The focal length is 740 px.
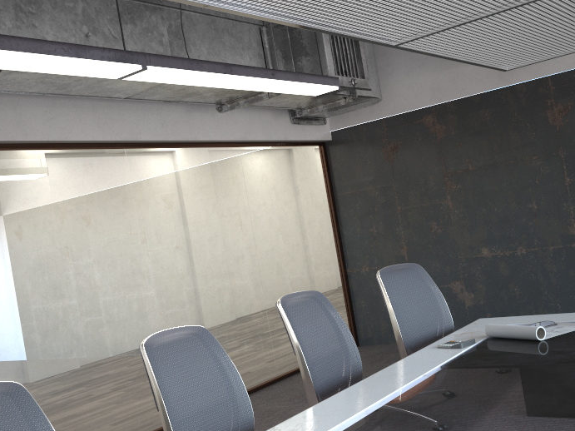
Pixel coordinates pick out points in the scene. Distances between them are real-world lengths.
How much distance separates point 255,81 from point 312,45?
1.87 m

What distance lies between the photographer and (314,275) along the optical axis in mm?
8209

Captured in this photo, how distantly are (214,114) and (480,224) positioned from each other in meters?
2.99

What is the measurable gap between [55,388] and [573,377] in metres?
3.71

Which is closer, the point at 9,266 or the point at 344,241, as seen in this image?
the point at 9,266

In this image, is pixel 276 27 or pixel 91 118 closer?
pixel 91 118

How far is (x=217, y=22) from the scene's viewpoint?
572 centimetres

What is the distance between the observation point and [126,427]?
5752 millimetres

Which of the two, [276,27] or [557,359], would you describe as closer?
[557,359]

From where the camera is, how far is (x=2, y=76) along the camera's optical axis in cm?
433

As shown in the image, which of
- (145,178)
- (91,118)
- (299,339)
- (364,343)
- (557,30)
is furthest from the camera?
(364,343)

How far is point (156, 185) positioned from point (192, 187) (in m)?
0.47

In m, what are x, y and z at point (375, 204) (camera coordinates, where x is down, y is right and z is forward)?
(-0.13, 1.00, 8.44)

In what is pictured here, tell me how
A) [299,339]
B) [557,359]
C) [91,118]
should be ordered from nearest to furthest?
[557,359] < [299,339] < [91,118]

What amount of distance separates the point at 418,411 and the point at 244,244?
4.63 metres

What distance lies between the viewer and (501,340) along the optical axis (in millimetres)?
3875

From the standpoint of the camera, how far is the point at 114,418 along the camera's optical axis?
18.6 feet

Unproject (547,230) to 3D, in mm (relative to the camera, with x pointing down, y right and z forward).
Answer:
(145, 2552, 7390)

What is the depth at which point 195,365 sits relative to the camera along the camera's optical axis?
302 cm

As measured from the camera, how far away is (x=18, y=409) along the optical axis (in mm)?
2362

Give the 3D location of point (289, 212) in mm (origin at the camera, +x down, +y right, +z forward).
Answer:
(-31, 16, 7996)

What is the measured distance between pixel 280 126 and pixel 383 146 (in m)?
1.23

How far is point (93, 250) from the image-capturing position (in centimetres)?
575
